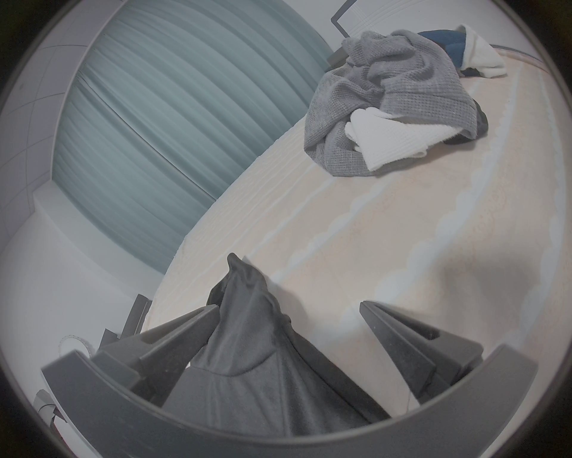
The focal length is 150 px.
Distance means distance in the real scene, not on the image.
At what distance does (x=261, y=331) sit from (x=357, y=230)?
0.396 feet

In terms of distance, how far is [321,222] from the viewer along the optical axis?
0.548ft

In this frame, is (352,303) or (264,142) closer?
(352,303)

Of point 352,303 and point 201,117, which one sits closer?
point 352,303

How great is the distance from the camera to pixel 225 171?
4.220 ft

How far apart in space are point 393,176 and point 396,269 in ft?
0.322

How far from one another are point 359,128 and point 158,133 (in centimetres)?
160.8

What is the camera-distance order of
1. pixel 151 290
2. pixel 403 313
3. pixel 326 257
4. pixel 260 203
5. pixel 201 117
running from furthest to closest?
pixel 151 290, pixel 201 117, pixel 260 203, pixel 326 257, pixel 403 313

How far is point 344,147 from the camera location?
0.172m

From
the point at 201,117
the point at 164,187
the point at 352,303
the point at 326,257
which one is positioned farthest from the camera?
the point at 164,187

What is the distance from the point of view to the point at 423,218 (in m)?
0.091

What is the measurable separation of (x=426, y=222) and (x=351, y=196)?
0.083m

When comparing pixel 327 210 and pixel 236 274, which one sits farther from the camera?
pixel 236 274

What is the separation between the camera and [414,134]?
0.097 meters

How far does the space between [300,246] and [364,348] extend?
0.371 ft

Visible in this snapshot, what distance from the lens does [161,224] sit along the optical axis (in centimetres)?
149.5

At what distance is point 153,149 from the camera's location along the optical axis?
1023 mm

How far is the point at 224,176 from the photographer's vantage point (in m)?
1.312

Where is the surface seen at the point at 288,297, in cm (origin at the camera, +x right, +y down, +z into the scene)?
(0.3, 6.3, 13.7)

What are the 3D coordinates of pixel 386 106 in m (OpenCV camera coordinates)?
(0.094, -0.115, 0.103)

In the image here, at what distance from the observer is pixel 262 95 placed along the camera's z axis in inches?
38.56

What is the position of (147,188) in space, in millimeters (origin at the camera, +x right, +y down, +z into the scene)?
(-1417, -422, 1216)

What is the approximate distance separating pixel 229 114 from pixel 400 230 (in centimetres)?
140.9
